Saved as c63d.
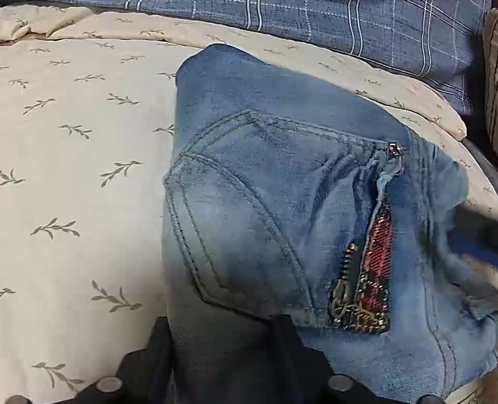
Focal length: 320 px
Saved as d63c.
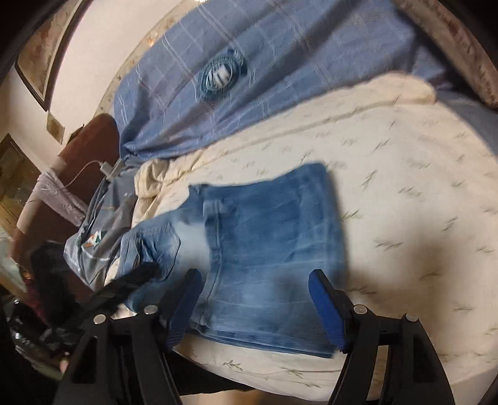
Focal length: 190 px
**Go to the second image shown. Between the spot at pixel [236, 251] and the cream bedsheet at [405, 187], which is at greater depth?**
the spot at pixel [236, 251]

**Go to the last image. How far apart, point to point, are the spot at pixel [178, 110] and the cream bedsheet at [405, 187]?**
57 cm

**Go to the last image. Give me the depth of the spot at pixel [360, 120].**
23 cm

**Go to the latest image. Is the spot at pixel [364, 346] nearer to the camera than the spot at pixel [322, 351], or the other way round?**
the spot at pixel [364, 346]

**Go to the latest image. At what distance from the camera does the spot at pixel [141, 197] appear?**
51 cm

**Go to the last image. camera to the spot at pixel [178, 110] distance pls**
47 cm

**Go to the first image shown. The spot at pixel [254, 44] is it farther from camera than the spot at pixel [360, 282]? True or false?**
true

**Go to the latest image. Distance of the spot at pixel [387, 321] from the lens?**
6 cm

